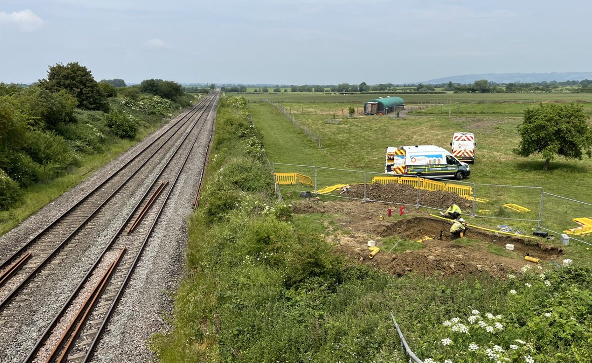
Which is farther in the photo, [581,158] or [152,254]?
[581,158]

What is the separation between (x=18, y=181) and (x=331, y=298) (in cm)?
2176

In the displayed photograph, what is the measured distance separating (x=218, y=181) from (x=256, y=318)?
39.9 ft

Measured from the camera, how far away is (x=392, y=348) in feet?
22.6

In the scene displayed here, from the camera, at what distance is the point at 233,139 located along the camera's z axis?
32438 millimetres

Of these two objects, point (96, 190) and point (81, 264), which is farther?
point (96, 190)

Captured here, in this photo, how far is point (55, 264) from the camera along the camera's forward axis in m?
13.8

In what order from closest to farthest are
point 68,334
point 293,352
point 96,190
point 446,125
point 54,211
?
point 293,352
point 68,334
point 54,211
point 96,190
point 446,125

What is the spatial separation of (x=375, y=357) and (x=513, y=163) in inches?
1087

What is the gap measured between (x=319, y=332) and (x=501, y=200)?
16.3 meters

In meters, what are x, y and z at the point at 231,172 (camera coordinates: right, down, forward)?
(-3.79, -0.50, 21.47)

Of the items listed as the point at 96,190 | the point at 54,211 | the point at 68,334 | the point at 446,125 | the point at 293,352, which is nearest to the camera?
the point at 293,352

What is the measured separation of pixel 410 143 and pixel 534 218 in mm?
22315

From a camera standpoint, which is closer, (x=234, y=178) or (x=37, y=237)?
(x=37, y=237)

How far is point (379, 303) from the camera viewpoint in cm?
858

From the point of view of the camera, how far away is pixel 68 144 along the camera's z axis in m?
30.4

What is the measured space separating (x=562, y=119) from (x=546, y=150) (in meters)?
2.27

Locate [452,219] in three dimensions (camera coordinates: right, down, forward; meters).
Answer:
(7.17, 1.76, 16.88)

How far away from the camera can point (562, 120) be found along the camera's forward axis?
24609 mm

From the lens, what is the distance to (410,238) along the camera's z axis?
53.5 feet

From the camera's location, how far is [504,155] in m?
31.6

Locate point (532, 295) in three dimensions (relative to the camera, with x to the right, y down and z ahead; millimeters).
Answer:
(5030, 2418, 7809)

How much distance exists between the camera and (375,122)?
181 ft
